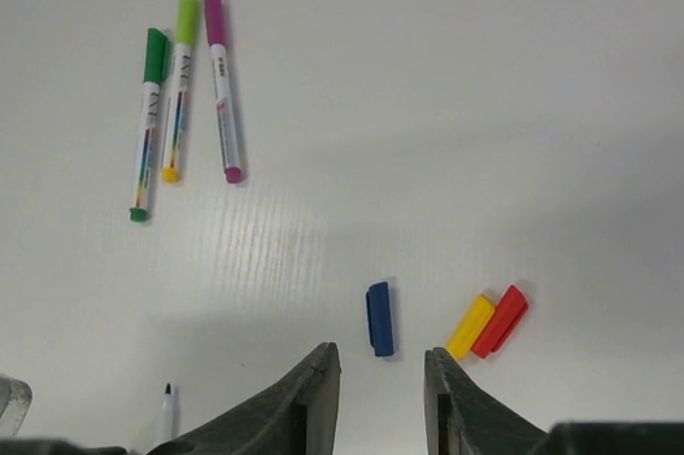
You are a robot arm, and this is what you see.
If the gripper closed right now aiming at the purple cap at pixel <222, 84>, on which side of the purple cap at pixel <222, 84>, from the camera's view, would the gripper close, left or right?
right
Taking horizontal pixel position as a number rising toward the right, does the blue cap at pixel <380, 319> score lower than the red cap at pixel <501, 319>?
yes
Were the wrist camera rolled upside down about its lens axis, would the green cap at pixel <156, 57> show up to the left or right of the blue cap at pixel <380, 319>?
right
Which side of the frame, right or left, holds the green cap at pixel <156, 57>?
left
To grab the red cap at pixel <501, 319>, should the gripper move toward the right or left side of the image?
right
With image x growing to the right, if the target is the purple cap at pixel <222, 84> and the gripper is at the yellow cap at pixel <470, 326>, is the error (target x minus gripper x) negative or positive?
negative
